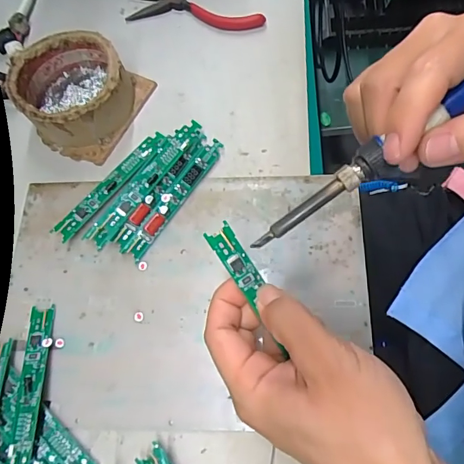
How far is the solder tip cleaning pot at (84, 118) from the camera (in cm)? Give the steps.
Edges: (5, 88), (134, 88)
Physical size ≈ 10.2 cm
Apparent size = 134 - 5 = 129 px
Focal length ≈ 430 px
Distance = focal length * physical size / apparent size = 430 * 10.2 / 129 = 34.0 cm
